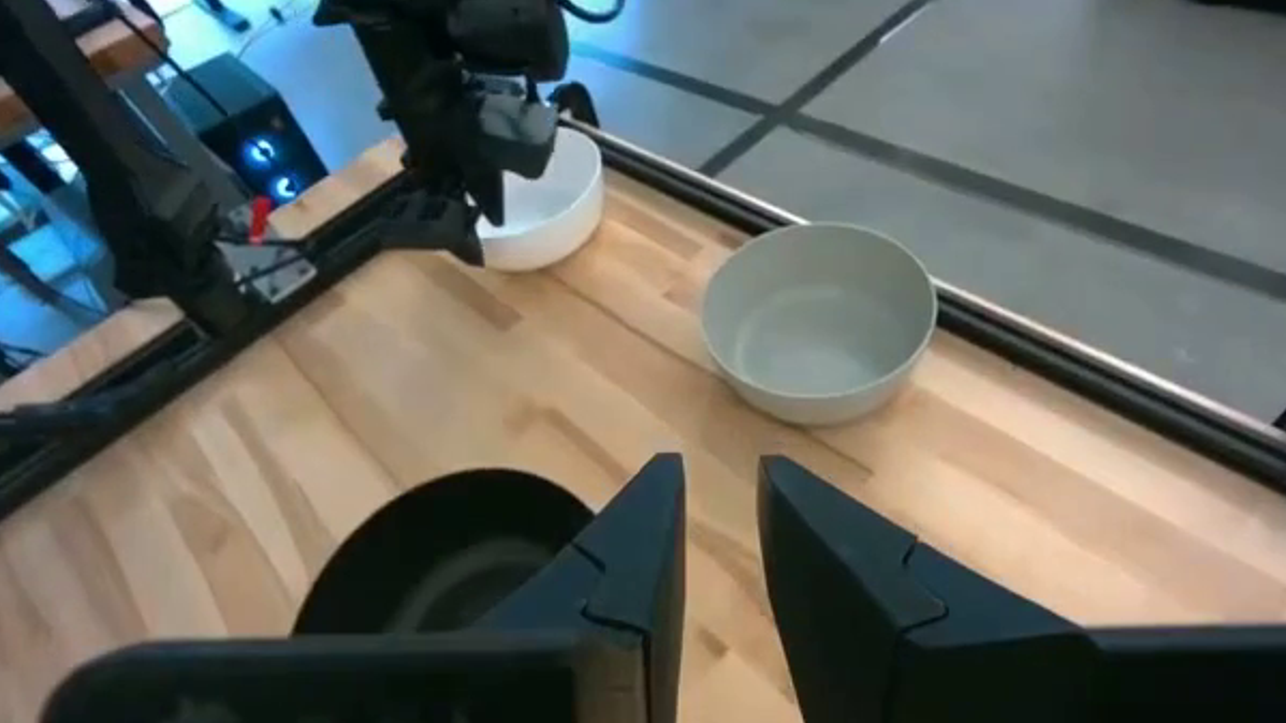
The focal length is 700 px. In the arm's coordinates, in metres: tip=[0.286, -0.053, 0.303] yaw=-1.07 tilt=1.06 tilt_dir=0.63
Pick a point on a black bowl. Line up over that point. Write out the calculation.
Black bowl: at (449, 548)
Spot straight below the gripper: below the image
Gap right in the image ≈ -0.179 m
Gap up in the image ≈ 0.102 m
Image right, in the arm's axes = (cos(yaw), sin(yaw)) = (cos(-1.07), sin(-1.07)) = (0.480, -0.877)
Image up, in the arm's axes = (-sin(yaw), cos(yaw)) = (0.877, 0.480)
Move = gap right * image right + gap up * image up = -0.179 * (0.480, -0.877) + 0.102 * (0.877, 0.480) = (0.004, 0.206) m
Goal = tip + move = (0.286, -0.053) + (0.004, 0.206) = (0.290, 0.153) m
Length of the move = sqrt(0.004^2 + 0.206^2) = 0.206 m
Lined up to begin with (within 0.02 m)? 0.206 >= 0.02, so no
